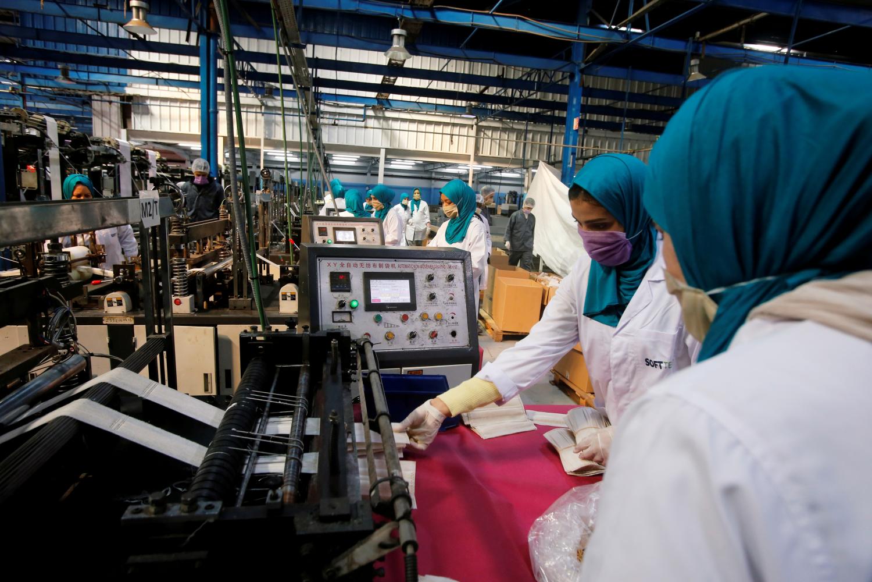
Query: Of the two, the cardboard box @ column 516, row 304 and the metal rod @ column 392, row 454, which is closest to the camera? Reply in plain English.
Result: Closer: the metal rod
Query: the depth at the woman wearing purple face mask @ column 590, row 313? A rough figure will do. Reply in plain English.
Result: About 5 feet.
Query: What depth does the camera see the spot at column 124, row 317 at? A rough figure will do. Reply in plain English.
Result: That's 8 feet.
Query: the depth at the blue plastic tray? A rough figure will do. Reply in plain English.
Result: Around 5 feet.
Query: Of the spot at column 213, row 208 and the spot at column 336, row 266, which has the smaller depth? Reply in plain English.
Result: Going with the spot at column 336, row 266.
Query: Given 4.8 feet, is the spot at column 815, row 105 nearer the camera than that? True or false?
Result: True.
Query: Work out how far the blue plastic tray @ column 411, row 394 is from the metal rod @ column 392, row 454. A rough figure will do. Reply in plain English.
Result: About 2 feet apart.
